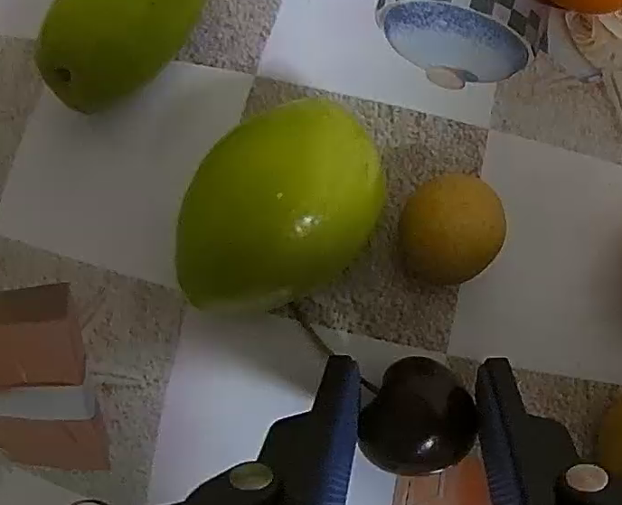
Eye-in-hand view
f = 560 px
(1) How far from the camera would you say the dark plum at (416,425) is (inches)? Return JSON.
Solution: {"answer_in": 4.4}
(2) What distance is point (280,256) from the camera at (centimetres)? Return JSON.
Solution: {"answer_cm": 11.0}
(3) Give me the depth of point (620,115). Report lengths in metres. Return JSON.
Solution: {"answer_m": 0.139}
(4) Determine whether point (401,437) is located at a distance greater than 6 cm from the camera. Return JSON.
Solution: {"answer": true}
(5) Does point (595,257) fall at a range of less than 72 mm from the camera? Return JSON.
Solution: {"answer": false}
